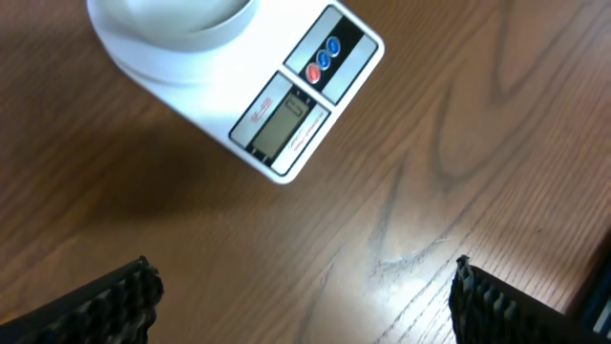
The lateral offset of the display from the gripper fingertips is 1.2 cm left.
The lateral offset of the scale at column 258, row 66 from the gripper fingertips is 3.9 cm left.
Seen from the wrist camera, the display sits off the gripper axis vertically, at 0.8 cm up.
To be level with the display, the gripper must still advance 17.6 cm.
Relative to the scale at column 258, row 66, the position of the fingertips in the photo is lower.
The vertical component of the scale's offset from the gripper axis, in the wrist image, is 3.9 cm up.
